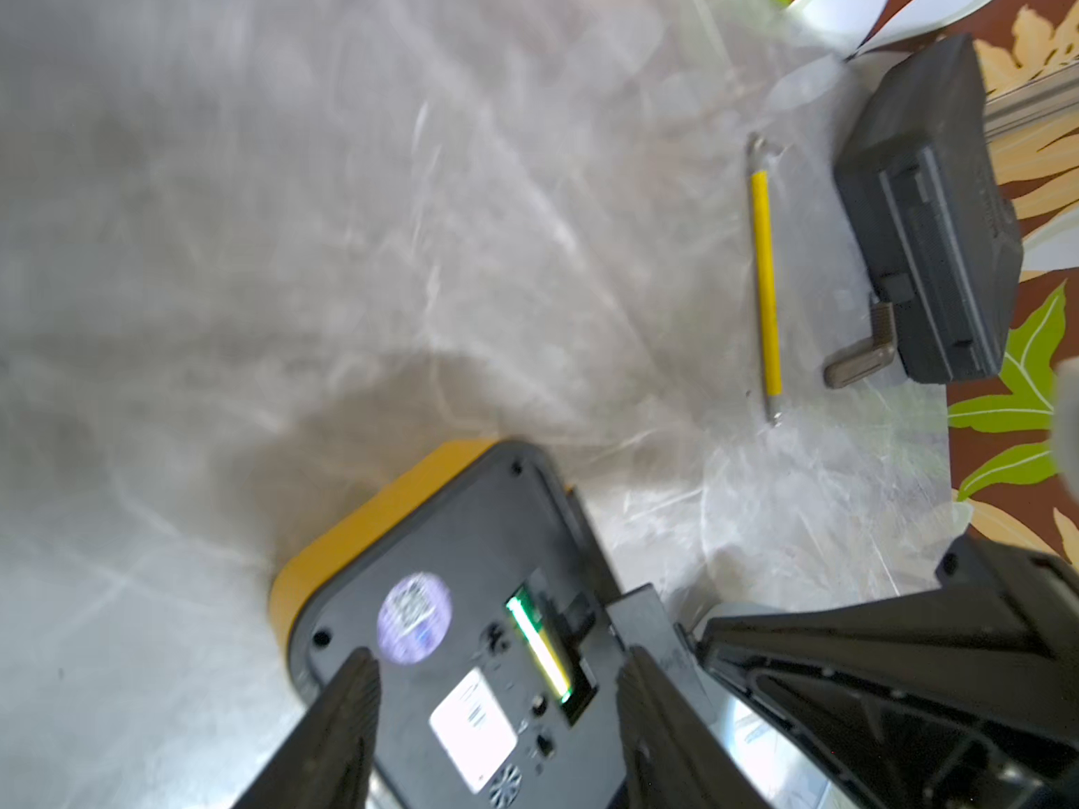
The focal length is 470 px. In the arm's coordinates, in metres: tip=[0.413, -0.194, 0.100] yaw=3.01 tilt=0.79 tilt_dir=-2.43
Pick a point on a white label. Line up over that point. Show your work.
White label: pixel (470, 723)
Spot straight below the gripper: (401, 612)
Offset right in the image ≈ 0.024 m
Offset up in the image ≈ -0.036 m
Image right, in the arm's axes = (cos(yaw), sin(yaw)) = (cos(3.01), sin(3.01)) = (-0.991, 0.131)
Image up, in the arm's axes = (-sin(yaw), cos(yaw)) = (-0.131, -0.991)
Move = offset right × image right + offset up × image up = 0.024 × (-0.991, 0.131) + (-0.036) × (-0.131, -0.991) = (-0.019, 0.039) m
Target = tip + move = (0.413, -0.194) + (-0.019, 0.039) = (0.394, -0.155) m
Distance to move = √((-0.019)² + 0.039²) = 0.043 m
Lined up before moving (within 0.02 m)? 0.043 ≥ 0.02, so no
